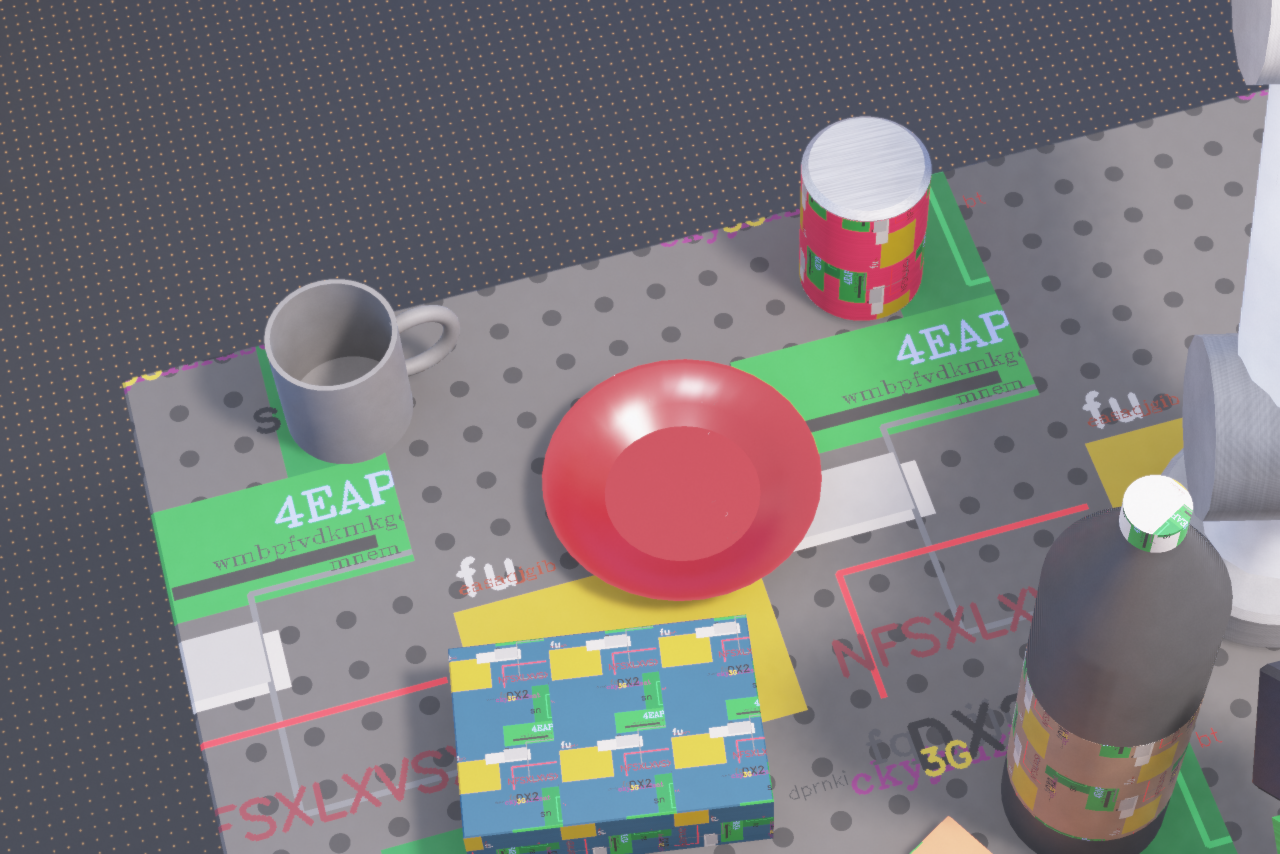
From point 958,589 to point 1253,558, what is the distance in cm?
16.3

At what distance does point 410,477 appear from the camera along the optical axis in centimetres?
154.3

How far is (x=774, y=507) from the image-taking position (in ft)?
4.964

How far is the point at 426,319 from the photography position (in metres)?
1.519

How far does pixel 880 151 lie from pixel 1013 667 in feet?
0.989

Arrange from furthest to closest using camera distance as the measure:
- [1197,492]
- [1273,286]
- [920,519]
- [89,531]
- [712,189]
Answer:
[712,189], [89,531], [920,519], [1197,492], [1273,286]

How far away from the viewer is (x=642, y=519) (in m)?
1.518

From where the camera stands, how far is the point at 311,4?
8.629 feet

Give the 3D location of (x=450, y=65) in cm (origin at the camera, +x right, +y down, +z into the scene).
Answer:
(-18.4, -35.1, 258.3)

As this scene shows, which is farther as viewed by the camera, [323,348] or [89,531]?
[89,531]

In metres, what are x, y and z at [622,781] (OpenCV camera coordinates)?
(-0.009, 0.184, 1.384)

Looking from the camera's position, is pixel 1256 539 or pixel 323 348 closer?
pixel 1256 539

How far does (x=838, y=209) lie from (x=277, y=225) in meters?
1.093

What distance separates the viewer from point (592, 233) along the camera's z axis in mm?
2472

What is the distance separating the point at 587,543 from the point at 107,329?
1.056 metres

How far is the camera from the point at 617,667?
1.418m

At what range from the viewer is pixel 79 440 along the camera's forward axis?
2.376 m
